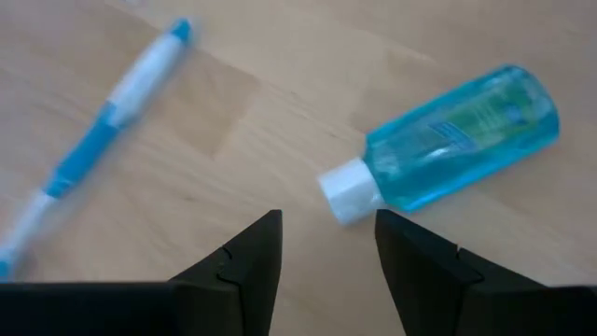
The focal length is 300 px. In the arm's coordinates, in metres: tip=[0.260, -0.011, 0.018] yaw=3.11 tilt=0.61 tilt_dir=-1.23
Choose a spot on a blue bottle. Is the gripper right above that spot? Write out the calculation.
Blue bottle: pixel (458, 140)
Going straight down, the gripper lands at: (338, 223)
Error right in the picture ≈ 0.050 m
Error up in the picture ≈ 0.032 m
Picture right, in the arm's axes = (cos(yaw), sin(yaw)) = (cos(3.11), sin(3.11)) = (-1.000, 0.032)
Picture up, in the arm's axes = (-sin(yaw), cos(yaw)) = (-0.032, -1.000)
Move = error right · picture right + error up · picture up = 0.050 · (-1.000, 0.032) + 0.032 · (-0.032, -1.000) = (-0.051, -0.030) m
Goal = tip + move = (0.260, -0.011) + (-0.051, -0.030) = (0.209, -0.041) m
Distance to move = √((-0.051)² + (-0.030)²) = 0.059 m
Lined up (within 0.02 m)? 0.059 ≥ 0.02, so no
